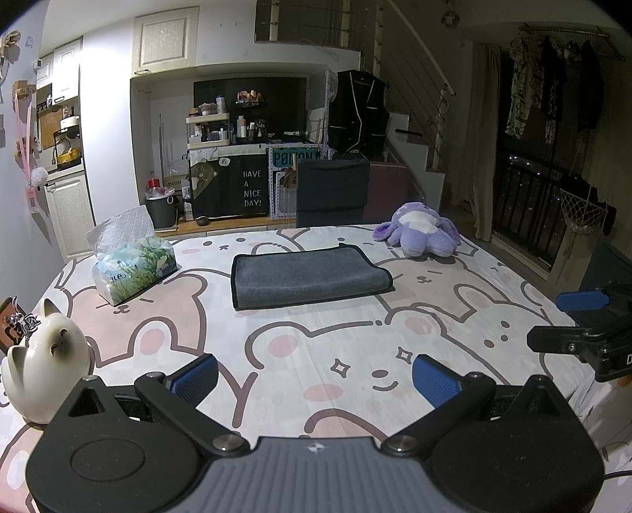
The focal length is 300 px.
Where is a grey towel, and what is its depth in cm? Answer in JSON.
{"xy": [308, 276], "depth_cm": 57.3}
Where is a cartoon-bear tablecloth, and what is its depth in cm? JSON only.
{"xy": [316, 339], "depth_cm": 44.2}
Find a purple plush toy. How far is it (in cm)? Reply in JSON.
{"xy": [421, 231], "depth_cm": 67.9}
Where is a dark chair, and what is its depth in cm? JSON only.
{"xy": [332, 191], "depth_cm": 139.1}
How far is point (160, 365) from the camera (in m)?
0.376
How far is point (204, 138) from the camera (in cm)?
189.5
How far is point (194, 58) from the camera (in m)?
1.415
